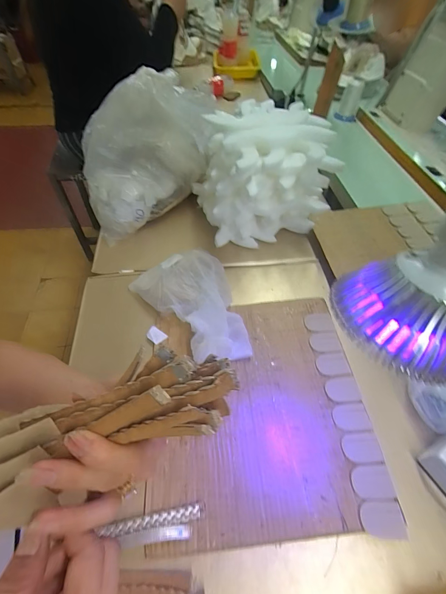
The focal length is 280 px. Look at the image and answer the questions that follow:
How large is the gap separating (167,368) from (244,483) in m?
0.240

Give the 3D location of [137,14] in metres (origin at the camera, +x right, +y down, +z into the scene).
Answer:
(-0.261, -0.863, 0.849)

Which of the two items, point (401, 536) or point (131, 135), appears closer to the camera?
point (401, 536)

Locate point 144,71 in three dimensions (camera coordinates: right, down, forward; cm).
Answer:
(-13.0, -37.3, 45.9)

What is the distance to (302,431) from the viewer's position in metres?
0.360

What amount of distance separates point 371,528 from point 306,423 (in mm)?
118

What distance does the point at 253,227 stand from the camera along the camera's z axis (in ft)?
1.787

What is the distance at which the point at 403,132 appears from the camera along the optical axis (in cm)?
81.7

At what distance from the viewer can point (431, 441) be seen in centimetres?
36.4

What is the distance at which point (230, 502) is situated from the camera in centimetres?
31.3

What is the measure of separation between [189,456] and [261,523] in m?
0.104

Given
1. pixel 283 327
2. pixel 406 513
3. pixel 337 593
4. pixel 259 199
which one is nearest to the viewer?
pixel 337 593

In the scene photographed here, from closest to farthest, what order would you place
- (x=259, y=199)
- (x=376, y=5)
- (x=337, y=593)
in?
1. (x=337, y=593)
2. (x=259, y=199)
3. (x=376, y=5)

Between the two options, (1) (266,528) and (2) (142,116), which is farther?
(2) (142,116)

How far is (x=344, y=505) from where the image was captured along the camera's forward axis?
313 millimetres

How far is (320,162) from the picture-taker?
489 mm

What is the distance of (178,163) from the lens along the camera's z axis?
55.8 cm

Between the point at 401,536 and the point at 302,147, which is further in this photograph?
the point at 302,147

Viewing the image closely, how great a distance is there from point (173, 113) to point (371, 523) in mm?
658

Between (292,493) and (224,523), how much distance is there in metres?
0.083

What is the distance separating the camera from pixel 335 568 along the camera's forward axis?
0.946 ft

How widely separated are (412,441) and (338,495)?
0.441 ft

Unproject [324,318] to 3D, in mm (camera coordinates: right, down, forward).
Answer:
(165, 35, 453)
